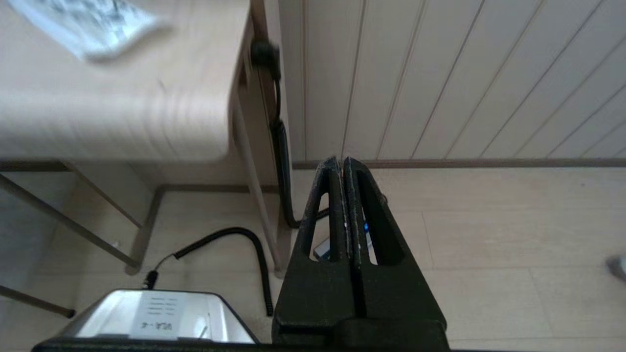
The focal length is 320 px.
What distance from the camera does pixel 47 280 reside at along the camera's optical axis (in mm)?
1013

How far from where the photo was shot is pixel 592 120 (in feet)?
3.131

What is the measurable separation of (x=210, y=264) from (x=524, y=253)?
1.015 meters

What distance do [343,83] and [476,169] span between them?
645 mm

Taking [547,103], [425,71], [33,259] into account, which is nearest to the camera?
[425,71]

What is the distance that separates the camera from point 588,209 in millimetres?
1056

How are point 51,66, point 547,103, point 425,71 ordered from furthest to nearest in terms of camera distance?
point 547,103
point 425,71
point 51,66

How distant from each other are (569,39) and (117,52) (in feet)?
3.003

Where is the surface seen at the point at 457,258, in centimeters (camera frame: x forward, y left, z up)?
(99.2, -45.2, -26.5)

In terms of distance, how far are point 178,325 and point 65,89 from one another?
1.850 feet

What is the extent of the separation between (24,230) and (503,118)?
1.646 m

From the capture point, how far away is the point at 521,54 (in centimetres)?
76.6

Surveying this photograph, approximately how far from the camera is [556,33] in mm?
717

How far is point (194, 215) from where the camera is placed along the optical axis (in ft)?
3.686

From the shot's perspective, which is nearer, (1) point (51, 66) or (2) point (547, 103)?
(1) point (51, 66)

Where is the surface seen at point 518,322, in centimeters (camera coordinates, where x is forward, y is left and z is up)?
(87.8, -57.4, -41.6)

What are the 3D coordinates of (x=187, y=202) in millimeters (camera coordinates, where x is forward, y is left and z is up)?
(1149, 465, -100)

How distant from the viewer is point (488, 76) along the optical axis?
0.822 meters

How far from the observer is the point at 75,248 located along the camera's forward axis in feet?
3.487

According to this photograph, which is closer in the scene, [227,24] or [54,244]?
[227,24]

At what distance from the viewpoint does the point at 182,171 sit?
1.097m

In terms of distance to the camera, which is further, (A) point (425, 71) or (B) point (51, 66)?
(A) point (425, 71)

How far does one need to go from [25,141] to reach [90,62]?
105 mm
